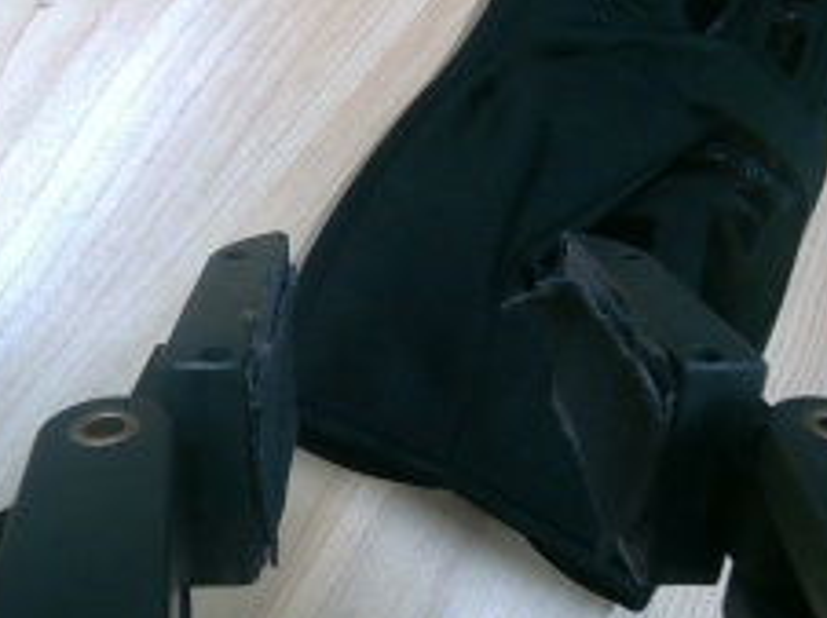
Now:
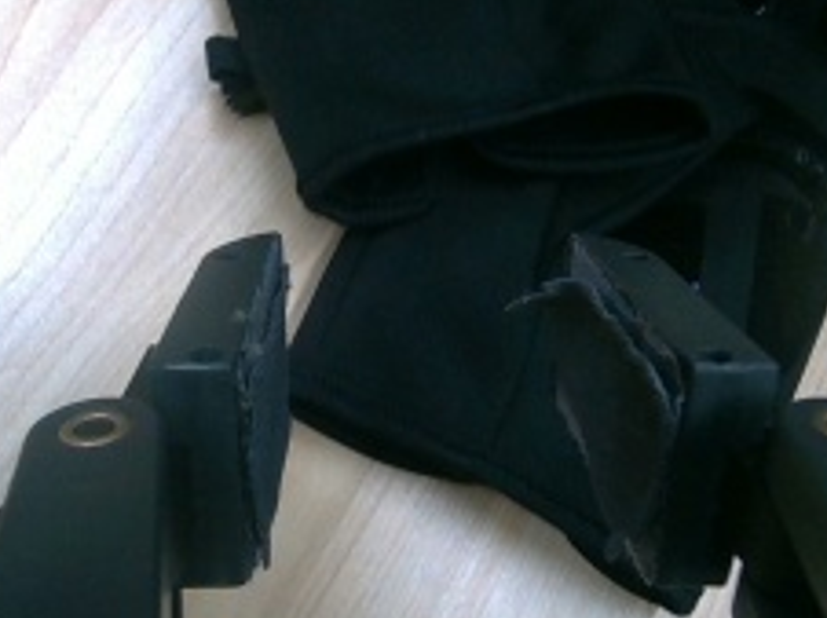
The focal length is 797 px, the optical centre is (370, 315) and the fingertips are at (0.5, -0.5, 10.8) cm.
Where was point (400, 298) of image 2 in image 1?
[363, 310]
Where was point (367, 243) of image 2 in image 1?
[333, 257]
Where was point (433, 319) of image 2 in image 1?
[394, 330]
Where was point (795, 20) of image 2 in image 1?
[744, 38]
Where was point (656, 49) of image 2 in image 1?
[610, 67]
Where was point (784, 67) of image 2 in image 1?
[733, 84]
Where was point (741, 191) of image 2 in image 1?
[689, 203]
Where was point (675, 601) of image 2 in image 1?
[630, 598]
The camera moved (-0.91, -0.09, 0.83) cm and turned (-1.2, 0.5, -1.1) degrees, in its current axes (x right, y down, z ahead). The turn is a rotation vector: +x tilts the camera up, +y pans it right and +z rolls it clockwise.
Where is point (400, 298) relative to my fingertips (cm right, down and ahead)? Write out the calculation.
Match in image 1: (363, 310)
Lens distortion: small
Corrected for the turn = (363, 310) rotated by (1.2, -0.5, 1.1) degrees = (356, 293)
Parallax in x = 356 - 400 = -44 px
Pixels from centre = 356 - 370 = -14 px
Depth = (focal length * move right - pixels from centre * move ahead) / parallax = (797 * (-0.91) - (-14) * 0.83) / (-44) = (-725.27 - (-11.62)) / (-44) = -713.65 / (-44) = 16.2 cm
Right of the camera = (x - centre x) * depth / focal length = (400 - 370) * 16.2 / 797 = 0.6 cm
Down from the camera = (y - centre y) * depth / focal length = (298 - 315) * 16.2 / 797 = -0.3 cm
From the fingertips = (right, down, depth) - fingertips = (0.6, -0.3, 16.2) - (0.5, -0.5, 10.8) = (0.1, 0.2, 5.4) cm
Would closing now pinch that exact spot? no
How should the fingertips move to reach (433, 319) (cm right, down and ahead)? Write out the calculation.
Match in image 1: (394, 330)
Lens distortion: small
Corrected for the turn = (394, 330) rotated by (1.2, -0.5, 1.1) degrees = (387, 314)
Parallax in x = 387 - 433 = -46 px
Pixels from centre = 387 - 370 = 17 px
Depth = (focal length * move right - pixels from centre * move ahead) / parallax = (797 * (-0.91) - 17 * 0.83) / (-46) = (-725.27 - 14.11) / (-46) = -739.38 / (-46) = 16.1 cm
Right of the camera = (x - centre x) * depth / focal length = (433 - 370) * 16.1 / 797 = 1.3 cm
Down from the camera = (y - centre y) * depth / focal length = (319 - 315) * 16.1 / 797 = 0.1 cm
From the fingertips = (right, down, depth) - fingertips = (1.3, 0.1, 16.1) - (0.5, -0.5, 10.8) = (0.8, 0.6, 5.3) cm
Would closing now pinch that exact spot? no
